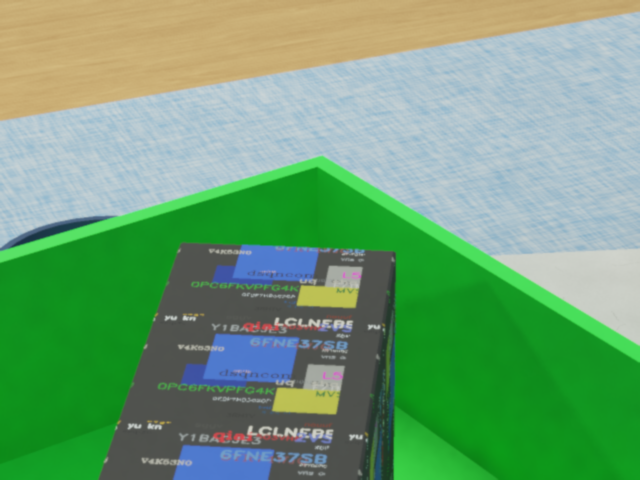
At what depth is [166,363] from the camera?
57.3 centimetres

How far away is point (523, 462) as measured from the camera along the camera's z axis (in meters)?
0.675

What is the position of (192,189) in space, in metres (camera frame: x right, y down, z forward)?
(-0.053, -0.021, 0.892)

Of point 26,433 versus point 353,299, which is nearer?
point 353,299

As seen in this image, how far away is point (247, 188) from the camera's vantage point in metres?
0.716

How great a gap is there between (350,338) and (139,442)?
7.4 centimetres

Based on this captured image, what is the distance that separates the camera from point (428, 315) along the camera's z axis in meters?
0.697

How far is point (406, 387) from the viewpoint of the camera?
72.0 centimetres

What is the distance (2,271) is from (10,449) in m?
0.065

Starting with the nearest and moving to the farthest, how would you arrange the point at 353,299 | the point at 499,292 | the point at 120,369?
1. the point at 353,299
2. the point at 499,292
3. the point at 120,369

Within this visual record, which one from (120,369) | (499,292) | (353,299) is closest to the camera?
(353,299)

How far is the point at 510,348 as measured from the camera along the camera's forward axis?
0.664 meters

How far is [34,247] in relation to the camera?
0.678m

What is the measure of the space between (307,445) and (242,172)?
0.379 meters

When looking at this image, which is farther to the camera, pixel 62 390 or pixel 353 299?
pixel 62 390

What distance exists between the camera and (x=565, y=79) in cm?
99.3

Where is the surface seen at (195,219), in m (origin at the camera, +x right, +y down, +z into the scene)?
(-0.041, -0.007, 0.708)

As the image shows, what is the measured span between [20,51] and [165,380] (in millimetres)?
2107

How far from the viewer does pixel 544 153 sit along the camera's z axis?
3.022ft

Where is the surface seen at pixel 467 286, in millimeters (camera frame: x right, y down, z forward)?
(46, 15, 674)

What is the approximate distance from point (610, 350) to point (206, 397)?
130 millimetres

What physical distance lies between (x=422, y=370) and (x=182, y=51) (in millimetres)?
1946
